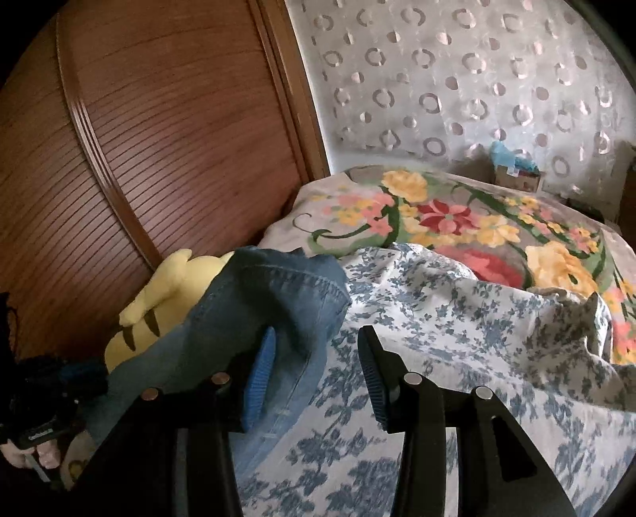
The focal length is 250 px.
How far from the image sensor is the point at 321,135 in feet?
5.78

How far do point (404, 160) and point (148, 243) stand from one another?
1673 millimetres

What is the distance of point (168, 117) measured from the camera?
0.45m

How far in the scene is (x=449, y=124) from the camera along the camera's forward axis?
1196mm

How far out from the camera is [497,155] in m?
1.08

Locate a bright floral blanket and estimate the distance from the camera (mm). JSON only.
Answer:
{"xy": [457, 215], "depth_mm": 709}

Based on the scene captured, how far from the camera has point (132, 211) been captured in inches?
17.98

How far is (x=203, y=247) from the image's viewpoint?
66.2 centimetres

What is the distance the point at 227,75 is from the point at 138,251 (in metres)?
0.58

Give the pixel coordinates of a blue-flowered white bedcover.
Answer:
(437, 318)

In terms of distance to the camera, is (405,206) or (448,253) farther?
(405,206)

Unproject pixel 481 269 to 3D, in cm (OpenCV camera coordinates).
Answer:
(42.9, -0.6, 53.2)

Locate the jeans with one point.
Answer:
(254, 302)

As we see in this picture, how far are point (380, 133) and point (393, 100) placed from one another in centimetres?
28.0

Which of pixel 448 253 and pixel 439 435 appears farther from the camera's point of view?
pixel 448 253

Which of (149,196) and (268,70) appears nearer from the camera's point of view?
(149,196)

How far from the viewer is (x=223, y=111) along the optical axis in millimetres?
579

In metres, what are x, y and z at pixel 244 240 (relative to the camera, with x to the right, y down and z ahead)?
(-0.241, -0.107, 0.792)

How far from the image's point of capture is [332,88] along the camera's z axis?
1406 mm

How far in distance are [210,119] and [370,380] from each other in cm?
74.4
